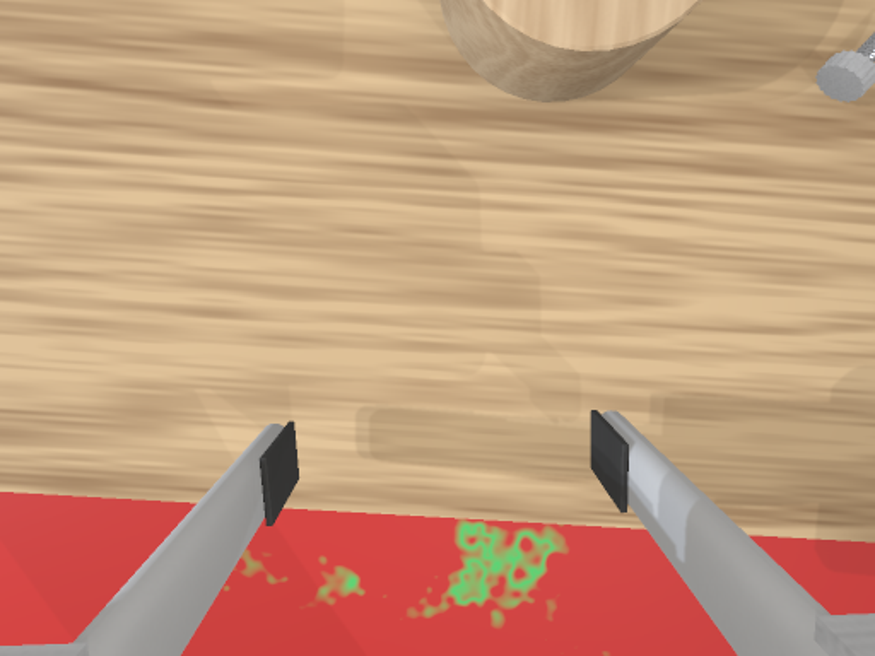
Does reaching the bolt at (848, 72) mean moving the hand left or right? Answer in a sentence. To reach the bolt at (848, 72), the hand has to go right.
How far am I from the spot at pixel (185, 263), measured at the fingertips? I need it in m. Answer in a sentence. The distance separating the spot at pixel (185, 263) from the fingertips is 0.084 metres.
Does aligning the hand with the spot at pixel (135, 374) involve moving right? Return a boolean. false
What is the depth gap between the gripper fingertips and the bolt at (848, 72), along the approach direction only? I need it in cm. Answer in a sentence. Ignoring sideways offset, the bolt at (848, 72) is ahead of the fingertips along the tool axis by 1.0 centimetres.
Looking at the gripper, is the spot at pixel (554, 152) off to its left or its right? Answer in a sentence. The lateral correction needed for the spot at pixel (554, 152) is to the right.
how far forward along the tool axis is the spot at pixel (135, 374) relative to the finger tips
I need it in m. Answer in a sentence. Projected onto the approach axis, the distance from the fingertips to the spot at pixel (135, 374) comes to 0.017 metres.
